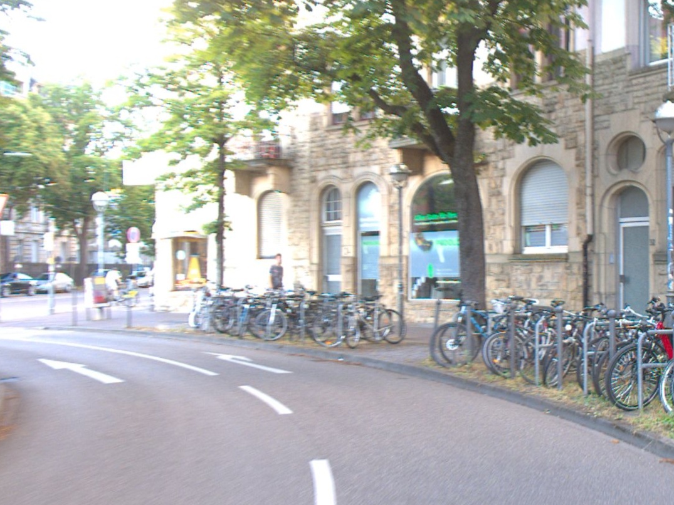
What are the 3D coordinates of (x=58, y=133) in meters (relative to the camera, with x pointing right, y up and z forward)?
(-20.72, 8.49, 78.63)

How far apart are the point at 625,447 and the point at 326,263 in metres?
21.0

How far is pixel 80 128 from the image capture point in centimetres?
7992

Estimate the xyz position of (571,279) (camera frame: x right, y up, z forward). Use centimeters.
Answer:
(498, -56, 2118)

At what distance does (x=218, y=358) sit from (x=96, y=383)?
162 inches

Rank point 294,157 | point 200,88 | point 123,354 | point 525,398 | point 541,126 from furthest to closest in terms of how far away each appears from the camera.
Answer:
point 294,157, point 200,88, point 123,354, point 541,126, point 525,398

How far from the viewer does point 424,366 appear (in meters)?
16.3

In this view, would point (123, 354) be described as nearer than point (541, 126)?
No

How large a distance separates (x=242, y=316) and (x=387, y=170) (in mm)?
6213

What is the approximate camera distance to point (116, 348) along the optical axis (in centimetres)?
2241

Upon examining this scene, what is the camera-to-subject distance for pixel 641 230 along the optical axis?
64.8ft

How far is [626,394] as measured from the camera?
10665 mm

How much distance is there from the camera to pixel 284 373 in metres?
16.2

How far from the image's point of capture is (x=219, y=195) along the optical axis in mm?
27687

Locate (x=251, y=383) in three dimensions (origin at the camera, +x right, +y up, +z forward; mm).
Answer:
(-1207, -1785, 14644)

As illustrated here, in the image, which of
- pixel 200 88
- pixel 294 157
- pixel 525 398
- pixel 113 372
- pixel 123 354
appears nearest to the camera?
pixel 525 398

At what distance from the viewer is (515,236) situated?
23215mm

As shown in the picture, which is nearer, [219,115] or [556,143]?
[556,143]

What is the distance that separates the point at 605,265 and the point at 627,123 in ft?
9.22

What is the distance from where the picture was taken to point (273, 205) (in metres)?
31.6

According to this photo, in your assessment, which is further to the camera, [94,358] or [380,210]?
[380,210]

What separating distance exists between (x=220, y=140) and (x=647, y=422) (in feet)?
65.3

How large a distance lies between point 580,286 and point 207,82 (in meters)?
13.3
